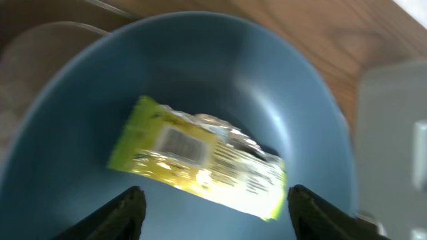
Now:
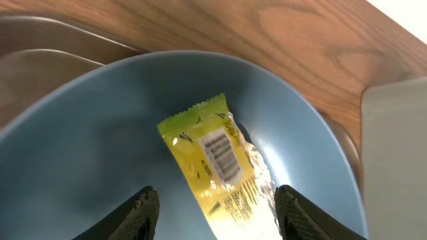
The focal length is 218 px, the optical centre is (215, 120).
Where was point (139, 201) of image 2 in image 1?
on the gripper
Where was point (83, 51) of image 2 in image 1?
[88, 17]
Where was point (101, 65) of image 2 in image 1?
[104, 34]
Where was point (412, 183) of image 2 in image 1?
[398, 159]
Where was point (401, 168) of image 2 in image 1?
[389, 145]
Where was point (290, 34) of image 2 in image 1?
[291, 11]
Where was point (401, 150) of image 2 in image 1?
[390, 128]
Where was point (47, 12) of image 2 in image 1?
out of view
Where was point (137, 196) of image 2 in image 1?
on the gripper
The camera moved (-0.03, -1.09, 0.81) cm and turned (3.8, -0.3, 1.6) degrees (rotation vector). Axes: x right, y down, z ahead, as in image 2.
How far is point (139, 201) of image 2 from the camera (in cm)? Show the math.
In image 1: it moves with the camera, so can't triangulate
Depth ~ 7.5 cm
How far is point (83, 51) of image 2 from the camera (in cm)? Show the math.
In image 1: (88, 17)
Lens distortion: small
Without the rotation = (88, 17) rotated by (-3.8, 0.3, -1.6) degrees = (90, 38)
Shift in y = 38 - 51 = -13 px
Pixels from centre = 38 - 120 = -82 px
Depth = (focal length * move down - pixels from centre * move ahead) / shift = (218 * (-1.09) - (-82) * 0.81) / (-13) = (-237.62 - (-66.42)) / (-13) = -171.2 / (-13) = 13.2 cm
